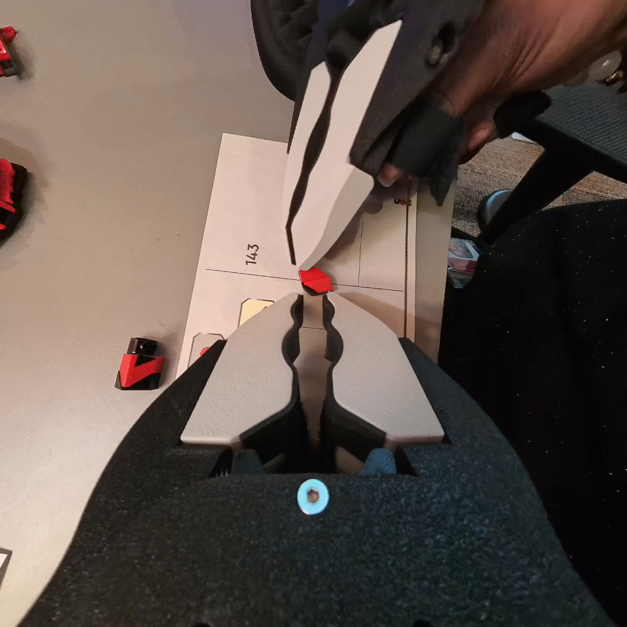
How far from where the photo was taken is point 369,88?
0.090 metres

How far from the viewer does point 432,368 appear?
0.270ft

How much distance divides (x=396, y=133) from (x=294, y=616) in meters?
0.126

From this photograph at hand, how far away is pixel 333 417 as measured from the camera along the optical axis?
0.072 metres

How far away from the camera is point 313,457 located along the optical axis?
0.133 m

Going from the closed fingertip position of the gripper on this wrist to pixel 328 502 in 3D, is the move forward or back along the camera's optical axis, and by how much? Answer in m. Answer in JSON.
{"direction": "back", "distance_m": 0.095}

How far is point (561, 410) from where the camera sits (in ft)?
0.503

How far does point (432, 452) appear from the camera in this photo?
6.1 cm

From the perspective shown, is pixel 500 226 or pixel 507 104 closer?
pixel 507 104

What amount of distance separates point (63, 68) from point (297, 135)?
171mm

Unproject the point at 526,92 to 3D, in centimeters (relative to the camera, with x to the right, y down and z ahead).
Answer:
(10.7, -11.1, 13.2)

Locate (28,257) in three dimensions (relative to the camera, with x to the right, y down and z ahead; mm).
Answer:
(-154, -31, 143)

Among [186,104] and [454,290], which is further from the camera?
[454,290]

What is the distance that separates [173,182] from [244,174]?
0.042 meters

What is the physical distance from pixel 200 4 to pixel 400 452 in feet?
0.983

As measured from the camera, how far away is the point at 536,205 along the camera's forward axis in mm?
345

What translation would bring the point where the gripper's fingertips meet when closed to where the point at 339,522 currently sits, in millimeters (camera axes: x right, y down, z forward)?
(5, 45, -98)

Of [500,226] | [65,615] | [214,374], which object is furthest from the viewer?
[500,226]

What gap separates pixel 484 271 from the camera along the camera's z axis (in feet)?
0.726

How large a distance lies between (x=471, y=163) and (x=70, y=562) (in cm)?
134.7

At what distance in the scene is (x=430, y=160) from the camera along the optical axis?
0.342 feet

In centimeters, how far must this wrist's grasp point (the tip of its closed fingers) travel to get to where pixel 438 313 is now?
7.5

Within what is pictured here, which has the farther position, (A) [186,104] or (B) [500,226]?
(B) [500,226]

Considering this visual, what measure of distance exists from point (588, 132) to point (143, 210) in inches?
14.62

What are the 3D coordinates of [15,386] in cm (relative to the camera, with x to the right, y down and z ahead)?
(-14.7, 3.6, 12.9)

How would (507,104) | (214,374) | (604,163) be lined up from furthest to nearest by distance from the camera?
(604,163)
(507,104)
(214,374)

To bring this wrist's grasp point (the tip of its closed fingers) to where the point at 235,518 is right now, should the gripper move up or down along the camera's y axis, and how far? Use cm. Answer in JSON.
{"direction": "down", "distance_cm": 4.5}
